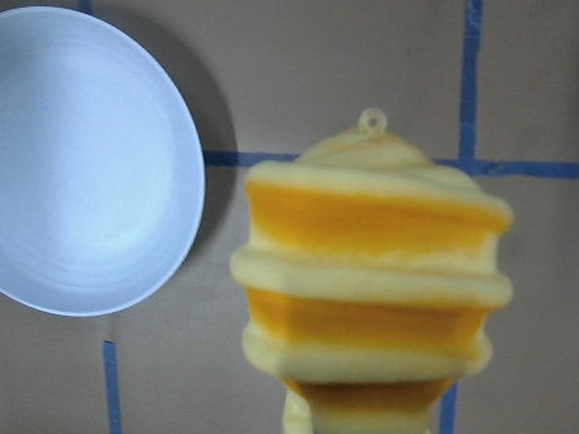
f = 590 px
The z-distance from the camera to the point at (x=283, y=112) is 38.0 cm.
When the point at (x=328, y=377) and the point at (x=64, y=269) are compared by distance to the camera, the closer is the point at (x=328, y=377).
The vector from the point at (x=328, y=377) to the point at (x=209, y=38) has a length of 30.0 cm.
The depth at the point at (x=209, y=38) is 37.9 cm.
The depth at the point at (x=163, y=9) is 38.1 cm.
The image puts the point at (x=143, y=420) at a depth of 45.3 cm.
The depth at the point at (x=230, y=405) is 43.6 cm.
